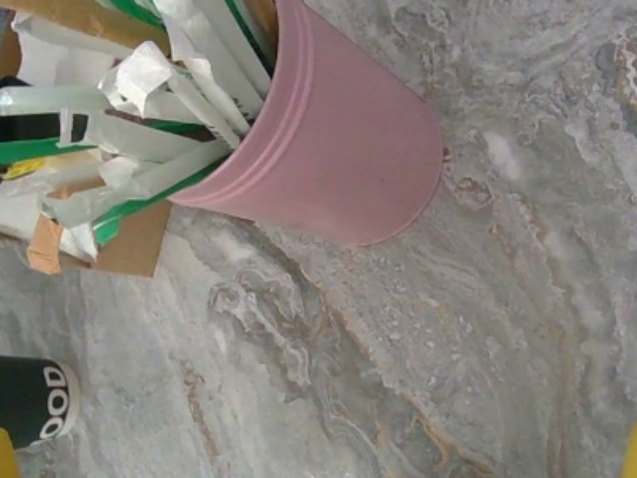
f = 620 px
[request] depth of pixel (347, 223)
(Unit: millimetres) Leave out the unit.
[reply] 332
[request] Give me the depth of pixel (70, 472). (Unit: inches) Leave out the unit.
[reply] 19.6
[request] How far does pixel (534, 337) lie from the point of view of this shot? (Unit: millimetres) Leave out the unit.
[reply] 317
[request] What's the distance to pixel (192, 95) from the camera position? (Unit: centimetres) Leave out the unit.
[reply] 19.1
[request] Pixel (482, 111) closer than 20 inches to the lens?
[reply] Yep.
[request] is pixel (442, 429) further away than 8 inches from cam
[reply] Yep.
